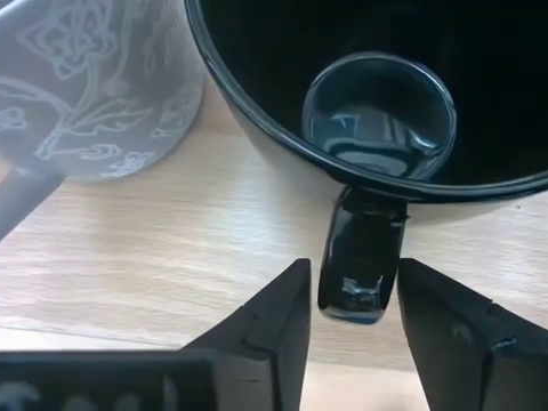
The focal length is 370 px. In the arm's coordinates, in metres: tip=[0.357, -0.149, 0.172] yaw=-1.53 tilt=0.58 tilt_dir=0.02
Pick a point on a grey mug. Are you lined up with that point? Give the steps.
Grey mug: pixel (78, 79)
Spot straight below the gripper: (353, 269)
Gap right in the picture ≈ -0.070 m
Gap up in the picture ≈ 0.044 m
Picture right, in the arm's axes = (cos(yaw), sin(yaw)) = (cos(-1.53), sin(-1.53)) = (0.041, -0.999)
Picture up, in the arm's axes = (-sin(yaw), cos(yaw)) = (0.999, 0.041)
Move = gap right × picture right + gap up × picture up = -0.070 × (0.041, -0.999) + 0.044 × (0.999, 0.041) = (0.041, 0.072) m
New position = tip + move = (0.357, -0.149) + (0.041, 0.072) = (0.398, -0.077) m
Length of the move = √(0.041² + 0.072²) = 0.083 m
Lined up (within 0.02 m)? 0.083 ≥ 0.02, so no
